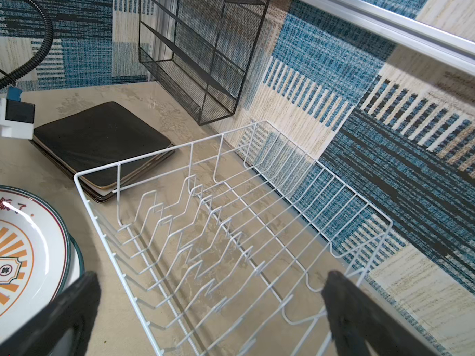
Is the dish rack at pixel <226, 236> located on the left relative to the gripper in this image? nope
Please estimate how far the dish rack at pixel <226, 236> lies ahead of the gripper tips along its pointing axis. approx. 27.0 centimetres
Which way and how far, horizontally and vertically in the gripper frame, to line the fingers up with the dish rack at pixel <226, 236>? right 3.0 centimetres, down 24.1 centimetres
